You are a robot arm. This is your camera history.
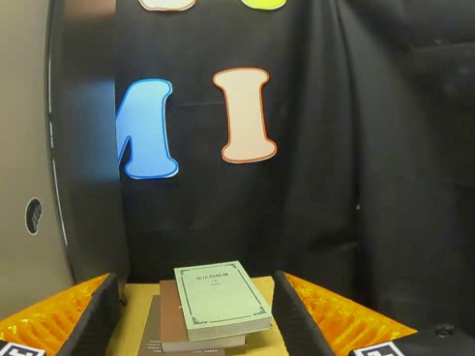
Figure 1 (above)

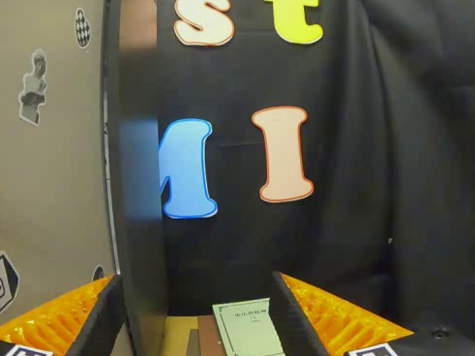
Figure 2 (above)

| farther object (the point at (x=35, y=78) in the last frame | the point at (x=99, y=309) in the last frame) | The point at (x=35, y=78) in the last frame |
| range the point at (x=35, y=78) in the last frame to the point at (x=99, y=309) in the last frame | 18.5 cm |
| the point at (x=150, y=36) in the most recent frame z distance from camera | 52.2 cm |
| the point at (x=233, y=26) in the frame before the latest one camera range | 79.2 cm |
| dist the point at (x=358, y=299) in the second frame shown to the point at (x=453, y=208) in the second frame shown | 42.3 cm |
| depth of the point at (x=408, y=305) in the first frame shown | 67.6 cm |
